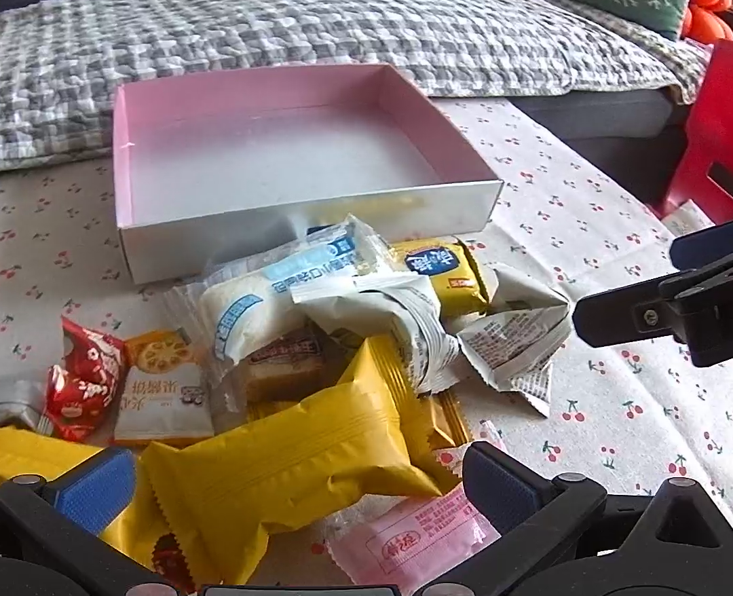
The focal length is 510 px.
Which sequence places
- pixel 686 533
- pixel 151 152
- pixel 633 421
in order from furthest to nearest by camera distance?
pixel 151 152
pixel 633 421
pixel 686 533

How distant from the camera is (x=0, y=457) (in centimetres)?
16.0

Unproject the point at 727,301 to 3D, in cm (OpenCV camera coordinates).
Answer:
(9.5, -0.1, 10.8)

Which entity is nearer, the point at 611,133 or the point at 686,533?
the point at 686,533

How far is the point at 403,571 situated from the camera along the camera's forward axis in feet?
0.564

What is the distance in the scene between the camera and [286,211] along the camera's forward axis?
0.289m

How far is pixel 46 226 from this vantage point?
12.80 inches

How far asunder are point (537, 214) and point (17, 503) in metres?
0.402

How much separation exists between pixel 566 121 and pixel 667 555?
700mm

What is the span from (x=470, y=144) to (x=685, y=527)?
332 millimetres

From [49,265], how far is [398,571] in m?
0.293

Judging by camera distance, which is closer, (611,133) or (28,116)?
(28,116)

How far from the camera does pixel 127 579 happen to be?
58 millimetres

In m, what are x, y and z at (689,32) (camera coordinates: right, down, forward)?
(0.809, -0.648, 0.924)

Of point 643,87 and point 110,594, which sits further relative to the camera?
point 643,87

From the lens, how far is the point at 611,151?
0.776m

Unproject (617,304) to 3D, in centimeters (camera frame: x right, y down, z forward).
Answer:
(8.8, 0.1, 16.2)

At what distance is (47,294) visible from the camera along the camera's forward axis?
0.926ft

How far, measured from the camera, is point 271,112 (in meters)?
0.440

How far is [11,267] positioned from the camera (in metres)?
0.293

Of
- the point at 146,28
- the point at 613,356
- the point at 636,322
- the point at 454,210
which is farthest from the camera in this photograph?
the point at 146,28

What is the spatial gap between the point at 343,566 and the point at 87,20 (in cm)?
68.4

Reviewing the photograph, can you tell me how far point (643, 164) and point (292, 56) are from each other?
2.328ft
